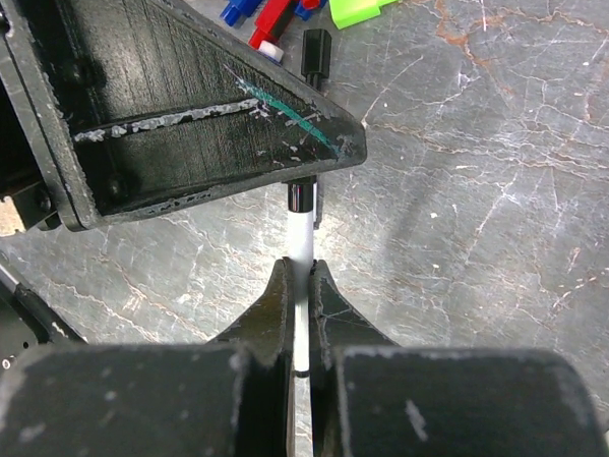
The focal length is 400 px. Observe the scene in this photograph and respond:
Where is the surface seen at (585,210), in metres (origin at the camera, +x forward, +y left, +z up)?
(0.177, -0.127, 0.008)

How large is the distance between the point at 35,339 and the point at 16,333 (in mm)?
20

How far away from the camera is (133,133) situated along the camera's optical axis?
106 mm

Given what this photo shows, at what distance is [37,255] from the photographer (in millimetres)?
309

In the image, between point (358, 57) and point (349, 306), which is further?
point (358, 57)

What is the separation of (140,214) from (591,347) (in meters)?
0.20

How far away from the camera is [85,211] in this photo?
101mm

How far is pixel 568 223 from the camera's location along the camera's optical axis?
0.589 feet

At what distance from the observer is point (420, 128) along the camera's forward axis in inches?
7.91

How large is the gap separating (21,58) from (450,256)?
0.18 m

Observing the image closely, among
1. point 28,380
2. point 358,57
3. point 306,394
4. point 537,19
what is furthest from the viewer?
point 358,57

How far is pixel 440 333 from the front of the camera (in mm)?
203

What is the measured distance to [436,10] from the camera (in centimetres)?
19.5

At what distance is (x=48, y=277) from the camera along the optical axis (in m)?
0.31

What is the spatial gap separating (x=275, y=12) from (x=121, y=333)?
0.762 feet

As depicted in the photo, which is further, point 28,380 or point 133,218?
point 133,218

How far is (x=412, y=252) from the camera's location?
8.10 inches

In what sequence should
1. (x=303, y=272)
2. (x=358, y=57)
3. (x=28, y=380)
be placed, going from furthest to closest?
(x=358, y=57) → (x=303, y=272) → (x=28, y=380)

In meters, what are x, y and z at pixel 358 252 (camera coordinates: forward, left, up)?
(0.216, -0.029, -0.013)

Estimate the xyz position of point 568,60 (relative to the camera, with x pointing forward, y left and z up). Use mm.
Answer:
(176, -120, 76)

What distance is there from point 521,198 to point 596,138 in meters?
0.04

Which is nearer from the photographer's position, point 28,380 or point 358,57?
point 28,380
